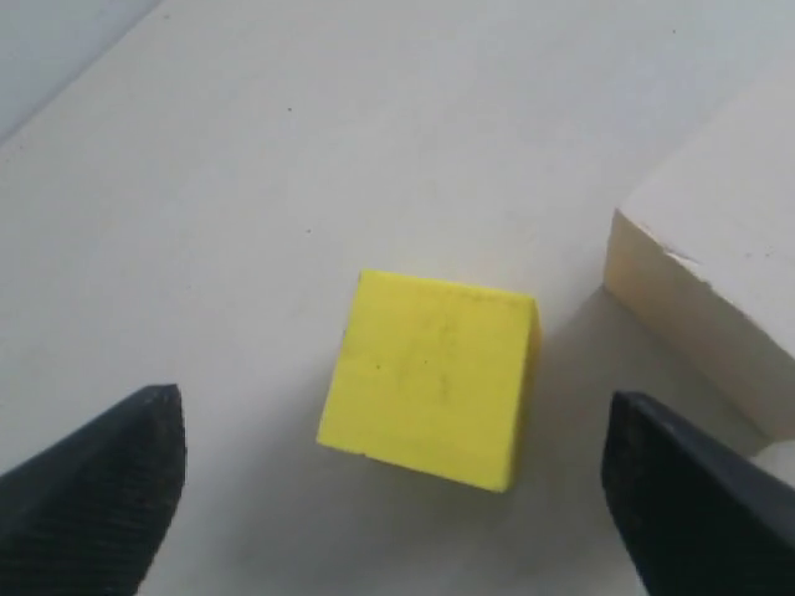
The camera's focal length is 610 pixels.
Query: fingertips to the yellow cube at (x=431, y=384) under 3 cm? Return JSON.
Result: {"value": false}
